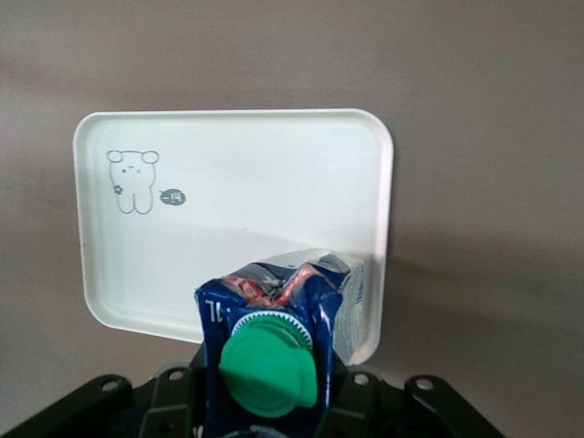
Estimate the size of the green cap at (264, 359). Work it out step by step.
Physical size ≈ 3.2 cm
Edge pixels: (252, 319), (282, 415)
Size in the image = sqrt((282 - 252)^2 + (415 - 319)^2) = 101 px
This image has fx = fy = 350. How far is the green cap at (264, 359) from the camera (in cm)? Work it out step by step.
Depth = focal length * physical size / size in the image = 350 * 3.2 / 101 = 11.1 cm
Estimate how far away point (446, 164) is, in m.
0.275
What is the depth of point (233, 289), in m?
0.124
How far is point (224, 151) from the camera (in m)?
0.319
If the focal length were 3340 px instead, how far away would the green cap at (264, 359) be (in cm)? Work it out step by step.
Depth = focal length * physical size / size in the image = 3340 * 3.2 / 101 = 105.8 cm
